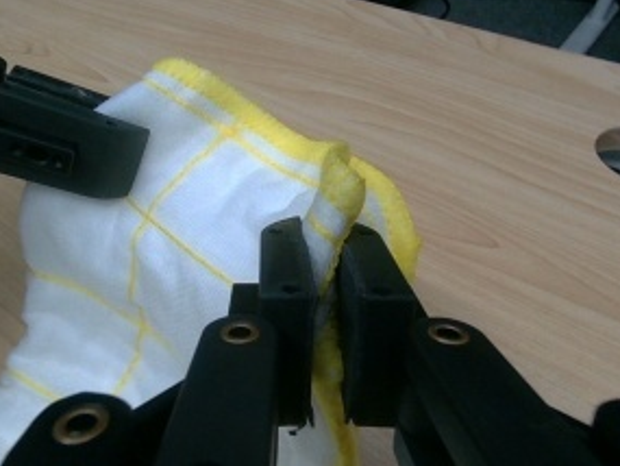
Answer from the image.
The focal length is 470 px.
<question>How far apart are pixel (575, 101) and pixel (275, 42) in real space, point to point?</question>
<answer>They're about 8.0 inches apart.</answer>
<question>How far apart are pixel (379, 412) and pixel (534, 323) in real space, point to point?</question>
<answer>They're about 5.7 inches apart.</answer>
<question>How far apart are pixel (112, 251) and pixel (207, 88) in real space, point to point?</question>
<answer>They're about 2.1 inches apart.</answer>
